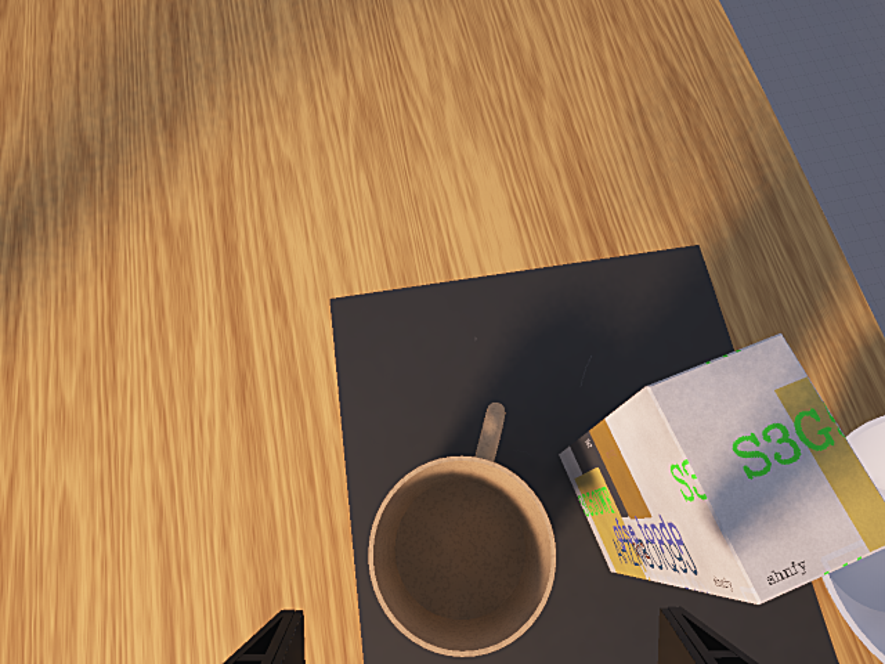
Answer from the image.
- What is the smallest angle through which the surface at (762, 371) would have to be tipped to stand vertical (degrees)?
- 90°.
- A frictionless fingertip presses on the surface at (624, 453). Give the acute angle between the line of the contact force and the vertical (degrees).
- 90°.
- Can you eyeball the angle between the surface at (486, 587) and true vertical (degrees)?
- 90°.
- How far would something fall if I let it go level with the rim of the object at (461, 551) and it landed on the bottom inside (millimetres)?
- 86 millimeters.
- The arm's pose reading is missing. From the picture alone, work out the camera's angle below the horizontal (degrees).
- 71°.
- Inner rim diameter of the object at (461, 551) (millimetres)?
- 81 millimeters.
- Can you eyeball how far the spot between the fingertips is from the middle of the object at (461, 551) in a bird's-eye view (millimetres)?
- 19 millimeters.
